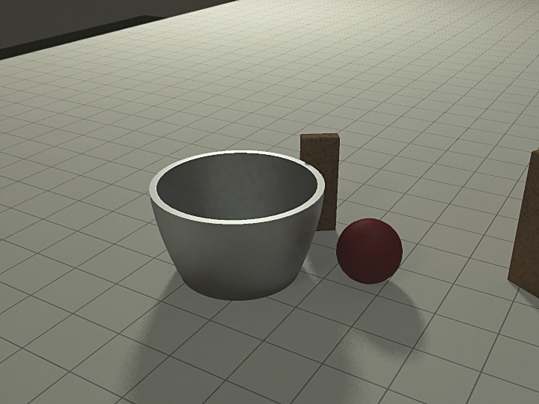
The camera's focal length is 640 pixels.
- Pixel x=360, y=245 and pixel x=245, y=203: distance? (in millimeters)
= 99
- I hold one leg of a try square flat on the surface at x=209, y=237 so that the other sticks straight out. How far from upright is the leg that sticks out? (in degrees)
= 83
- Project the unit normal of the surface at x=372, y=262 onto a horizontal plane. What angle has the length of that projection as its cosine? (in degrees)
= 12
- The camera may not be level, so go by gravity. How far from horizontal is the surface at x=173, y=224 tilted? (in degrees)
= 85
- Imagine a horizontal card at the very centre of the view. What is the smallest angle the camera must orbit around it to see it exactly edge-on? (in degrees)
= 26
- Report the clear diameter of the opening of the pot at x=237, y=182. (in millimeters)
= 96
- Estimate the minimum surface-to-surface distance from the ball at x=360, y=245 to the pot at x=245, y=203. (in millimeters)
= 15
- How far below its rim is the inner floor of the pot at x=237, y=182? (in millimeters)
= 55
